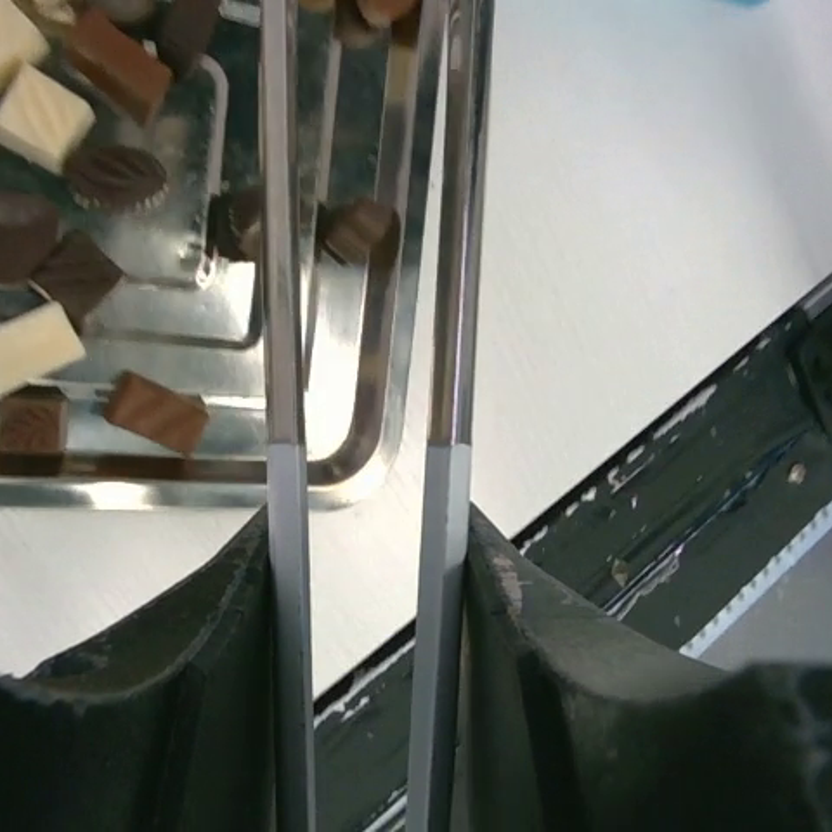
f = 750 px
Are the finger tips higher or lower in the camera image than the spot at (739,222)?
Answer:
lower
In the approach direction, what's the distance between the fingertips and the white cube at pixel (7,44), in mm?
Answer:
about 171 millimeters
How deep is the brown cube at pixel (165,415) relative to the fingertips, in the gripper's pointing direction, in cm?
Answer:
about 9.8 centimeters
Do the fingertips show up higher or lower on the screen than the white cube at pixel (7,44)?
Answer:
lower
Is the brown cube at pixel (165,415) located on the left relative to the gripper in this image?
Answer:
yep
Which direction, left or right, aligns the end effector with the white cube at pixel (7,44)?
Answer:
left
